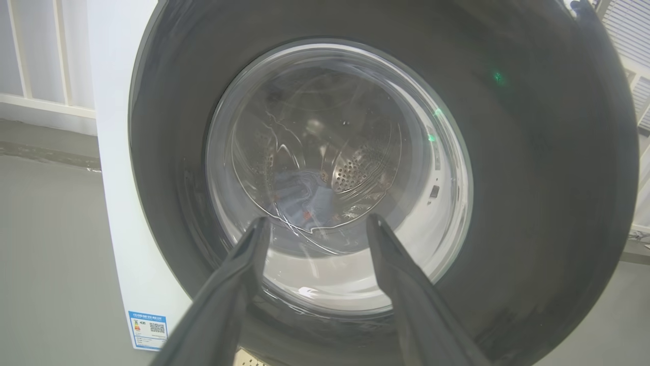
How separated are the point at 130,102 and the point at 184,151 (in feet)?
0.247

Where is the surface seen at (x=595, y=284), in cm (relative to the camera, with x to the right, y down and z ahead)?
(20.4, 6.7, 17.8)

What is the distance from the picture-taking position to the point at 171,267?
360mm

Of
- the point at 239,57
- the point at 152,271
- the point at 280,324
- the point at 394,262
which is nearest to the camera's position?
the point at 394,262

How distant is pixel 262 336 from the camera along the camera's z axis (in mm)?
325

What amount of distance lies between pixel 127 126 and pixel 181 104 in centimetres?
8.8

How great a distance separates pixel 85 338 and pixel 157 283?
0.909ft

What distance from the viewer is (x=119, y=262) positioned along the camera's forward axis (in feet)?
1.274

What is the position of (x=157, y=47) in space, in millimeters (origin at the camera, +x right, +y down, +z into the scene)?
(-174, -153, 245)

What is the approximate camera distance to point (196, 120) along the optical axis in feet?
0.965

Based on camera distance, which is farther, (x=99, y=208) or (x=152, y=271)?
(x=99, y=208)

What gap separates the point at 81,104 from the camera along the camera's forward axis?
3.293 feet

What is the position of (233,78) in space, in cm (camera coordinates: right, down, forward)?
(-10.7, -13.6, 28.2)

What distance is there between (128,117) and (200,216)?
0.481 feet

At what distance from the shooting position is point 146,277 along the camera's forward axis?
0.403 m

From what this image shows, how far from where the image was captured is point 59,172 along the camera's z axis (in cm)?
95.8

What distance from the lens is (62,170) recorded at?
0.977 meters

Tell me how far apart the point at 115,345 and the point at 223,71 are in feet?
1.957

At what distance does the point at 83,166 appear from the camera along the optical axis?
1025mm

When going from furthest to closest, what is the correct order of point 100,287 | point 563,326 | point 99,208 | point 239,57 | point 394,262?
1. point 99,208
2. point 100,287
3. point 239,57
4. point 563,326
5. point 394,262

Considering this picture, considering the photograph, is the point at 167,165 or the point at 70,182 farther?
the point at 70,182

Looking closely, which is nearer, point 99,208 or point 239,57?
point 239,57

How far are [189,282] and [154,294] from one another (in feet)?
0.398
